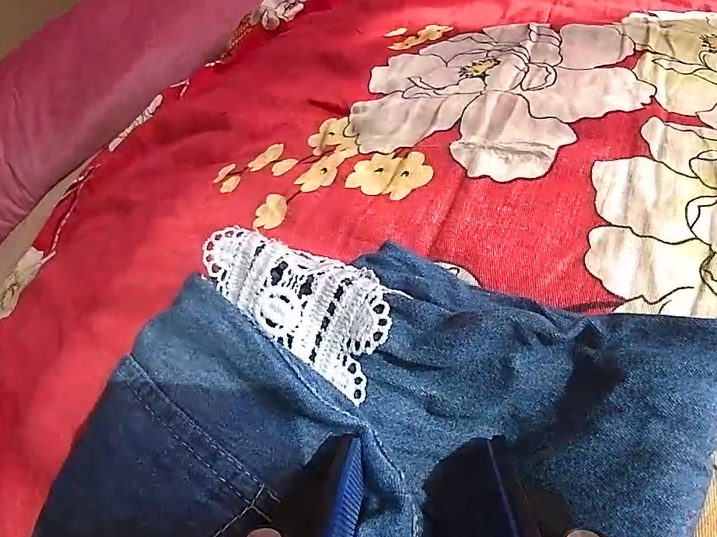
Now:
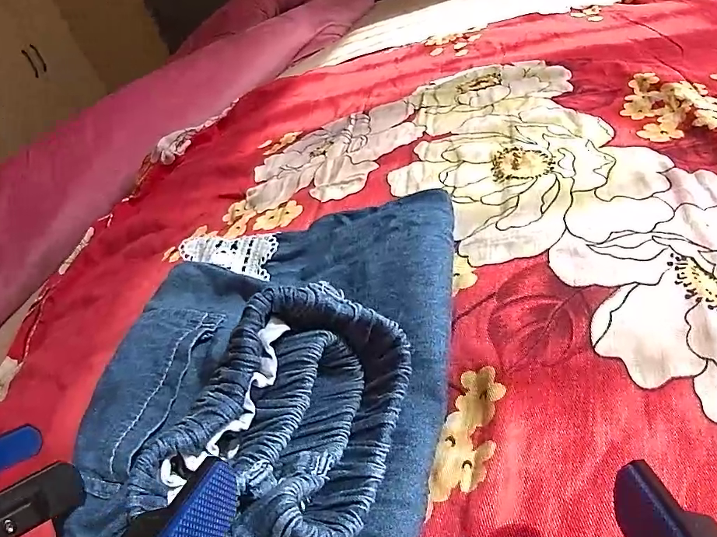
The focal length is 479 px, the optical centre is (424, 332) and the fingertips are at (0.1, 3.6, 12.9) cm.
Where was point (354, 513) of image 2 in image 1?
out of view
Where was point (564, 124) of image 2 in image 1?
out of view
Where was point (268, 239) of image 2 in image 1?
[374, 293]
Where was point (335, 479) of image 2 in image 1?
out of view
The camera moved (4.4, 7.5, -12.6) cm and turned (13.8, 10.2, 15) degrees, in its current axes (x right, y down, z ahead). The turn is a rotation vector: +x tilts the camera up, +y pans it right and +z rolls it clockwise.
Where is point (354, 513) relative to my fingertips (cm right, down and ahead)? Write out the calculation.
Same point in image 1: out of view, so can't triangulate
Depth by eye: about 14.3 cm
Right of the camera: about -2.2 cm
Down from the camera: about 5.7 cm
Offset = (right, down, depth) - fingertips = (-2.2, 5.7, 14.3) - (0.1, 3.6, 12.9) = (-2.3, 2.1, 1.4) cm
Would the fingertips close on that exact spot? no
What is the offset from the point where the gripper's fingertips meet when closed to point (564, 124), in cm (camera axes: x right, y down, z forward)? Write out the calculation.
Same point in image 1: out of view, so can't triangulate
Depth by eye: about 29.3 cm
Right of the camera: about 9.5 cm
Down from the camera: about -14.1 cm
Offset = (right, down, depth) - fingertips = (9.5, -14.1, 29.3) - (0.1, 3.6, 12.9) = (9.4, -17.7, 16.4) cm
Would the fingertips close on that exact spot? no
